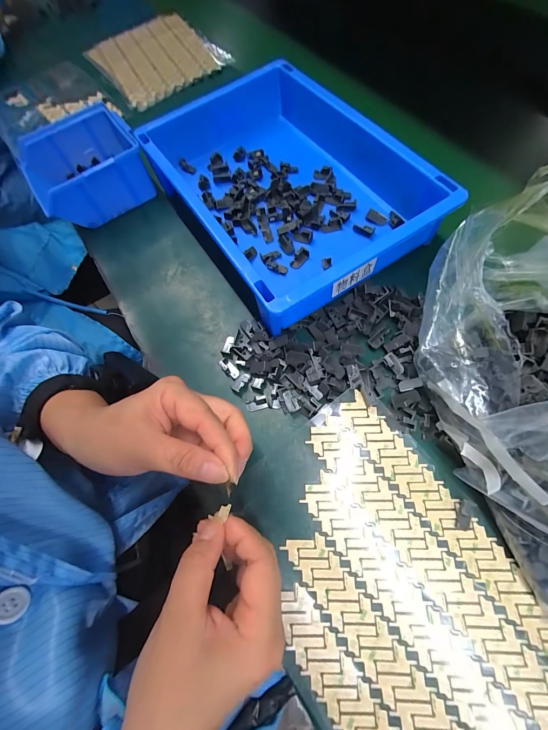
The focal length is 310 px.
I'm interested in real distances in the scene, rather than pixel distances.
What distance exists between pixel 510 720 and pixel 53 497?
326 mm

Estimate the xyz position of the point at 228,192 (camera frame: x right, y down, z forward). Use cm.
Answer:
(-5.6, -21.2, 38.0)

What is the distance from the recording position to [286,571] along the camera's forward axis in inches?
9.23

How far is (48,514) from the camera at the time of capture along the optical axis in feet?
0.687

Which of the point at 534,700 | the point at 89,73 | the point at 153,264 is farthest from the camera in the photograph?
the point at 89,73

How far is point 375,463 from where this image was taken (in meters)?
0.258

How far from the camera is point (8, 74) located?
0.555 m

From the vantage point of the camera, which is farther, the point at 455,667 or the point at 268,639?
the point at 455,667

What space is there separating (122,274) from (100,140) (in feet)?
0.648

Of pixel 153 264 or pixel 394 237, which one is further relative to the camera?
pixel 153 264

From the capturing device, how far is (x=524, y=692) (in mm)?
200

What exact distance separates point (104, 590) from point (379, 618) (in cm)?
20.1

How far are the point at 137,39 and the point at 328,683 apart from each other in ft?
2.957

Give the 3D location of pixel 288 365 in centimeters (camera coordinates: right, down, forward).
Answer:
(1.4, 0.0, 28.8)

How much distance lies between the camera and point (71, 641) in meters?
0.183

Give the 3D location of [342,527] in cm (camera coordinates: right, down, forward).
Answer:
(5.4, 12.7, 24.3)

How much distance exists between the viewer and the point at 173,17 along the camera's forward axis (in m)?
0.552

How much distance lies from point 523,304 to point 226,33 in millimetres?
871

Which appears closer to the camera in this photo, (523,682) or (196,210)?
(523,682)

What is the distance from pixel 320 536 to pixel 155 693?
0.136 m

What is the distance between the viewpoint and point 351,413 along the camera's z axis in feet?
0.881

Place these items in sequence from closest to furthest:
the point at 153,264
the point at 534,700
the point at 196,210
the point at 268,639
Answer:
the point at 268,639 < the point at 534,700 < the point at 196,210 < the point at 153,264

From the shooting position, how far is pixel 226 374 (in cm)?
30.3
